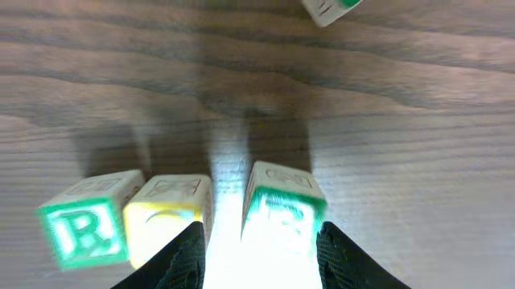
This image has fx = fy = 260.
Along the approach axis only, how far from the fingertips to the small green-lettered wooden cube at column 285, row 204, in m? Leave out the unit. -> 0.012
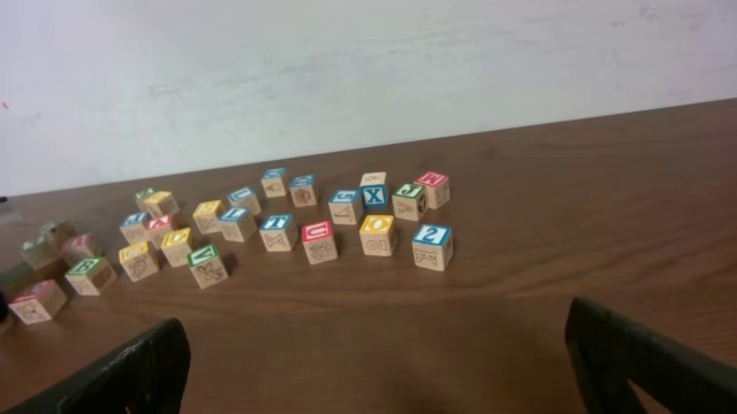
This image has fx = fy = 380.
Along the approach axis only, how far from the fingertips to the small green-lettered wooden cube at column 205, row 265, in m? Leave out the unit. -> 0.245
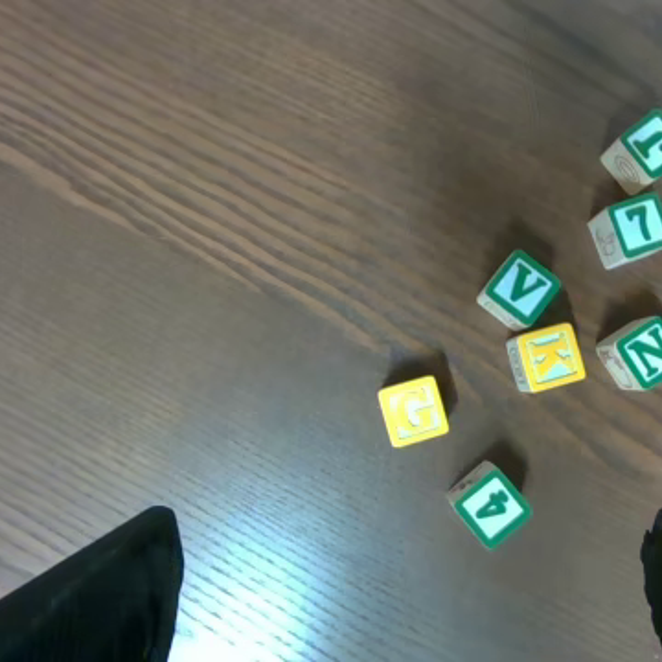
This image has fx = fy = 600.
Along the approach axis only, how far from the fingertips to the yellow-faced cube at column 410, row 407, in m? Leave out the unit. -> 0.184
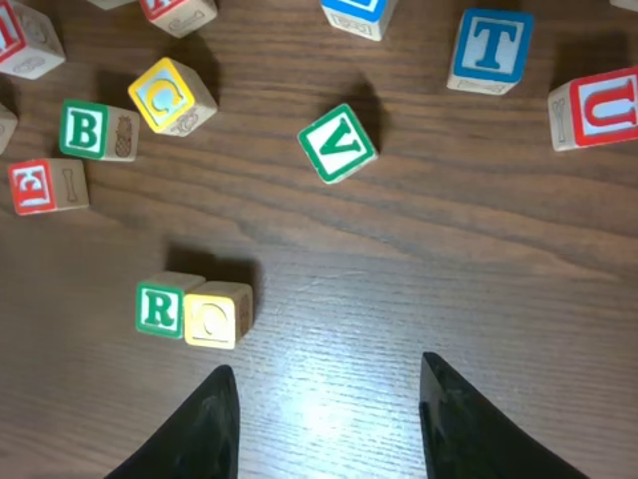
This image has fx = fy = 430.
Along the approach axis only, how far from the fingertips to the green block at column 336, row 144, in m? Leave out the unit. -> 0.141
